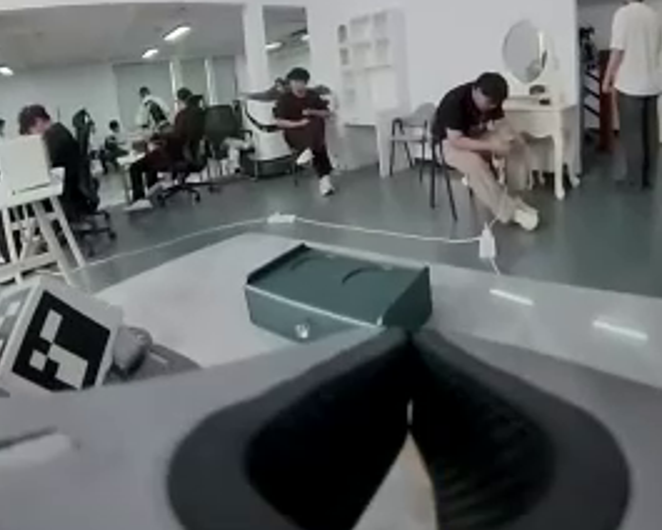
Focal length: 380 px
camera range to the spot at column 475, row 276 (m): 0.654
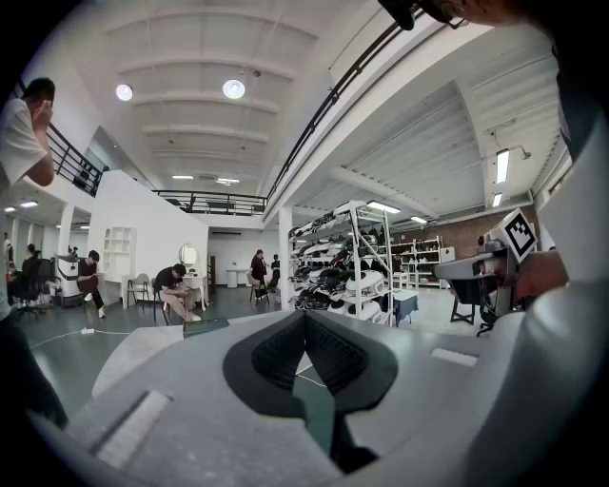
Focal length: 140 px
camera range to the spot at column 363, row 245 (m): 1.416
